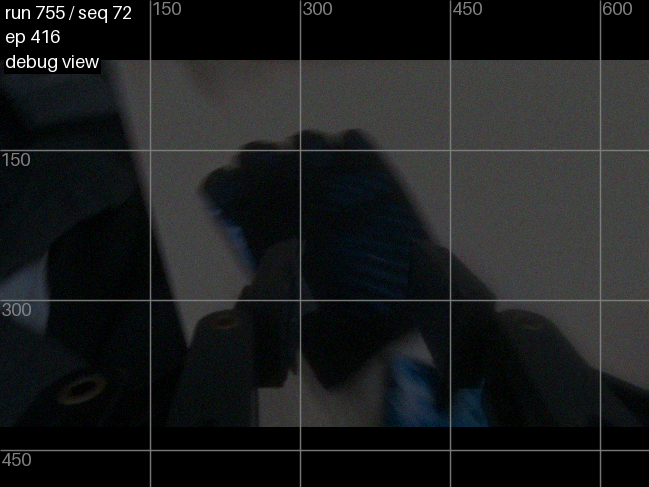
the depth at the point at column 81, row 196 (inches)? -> I'd estimate 10.7 in.
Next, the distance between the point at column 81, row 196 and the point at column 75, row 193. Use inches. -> 0.2 in
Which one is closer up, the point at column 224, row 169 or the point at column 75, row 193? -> It looks like the point at column 224, row 169 is nearer.
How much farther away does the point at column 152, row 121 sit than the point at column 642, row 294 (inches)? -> Roughly 1.4 in.
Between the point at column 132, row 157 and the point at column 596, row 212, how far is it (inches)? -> Around 13.7 in.
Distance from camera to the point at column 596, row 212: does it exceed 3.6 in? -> Yes.
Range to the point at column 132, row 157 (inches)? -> Depth: 12.0 in.
